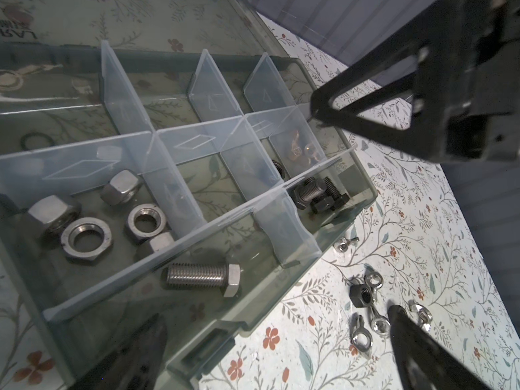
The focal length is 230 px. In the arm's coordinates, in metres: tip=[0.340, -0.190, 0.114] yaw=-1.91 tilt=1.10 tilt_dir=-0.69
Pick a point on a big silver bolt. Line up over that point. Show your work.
Big silver bolt: at (182, 274)
Where the gripper would land: (222, 328)
Offset right in the picture: about -0.026 m
Offset up in the picture: about 0.030 m
Picture right, in the arm's axes = (cos(yaw), sin(yaw)) = (cos(-1.91), sin(-1.91)) = (-0.333, -0.943)
Picture up, in the arm's axes = (-sin(yaw), cos(yaw)) = (0.943, -0.333)
Move = offset right * picture right + offset up * picture up = -0.026 * (-0.333, -0.943) + 0.030 * (0.943, -0.333) = (0.037, 0.015) m
Goal = tip + move = (0.340, -0.190) + (0.037, 0.015) = (0.377, -0.175) m
Distance to move = sqrt(0.037^2 + 0.015^2) = 0.040 m
Lined up to begin with (within 0.02 m)? 0.040 >= 0.02, so no
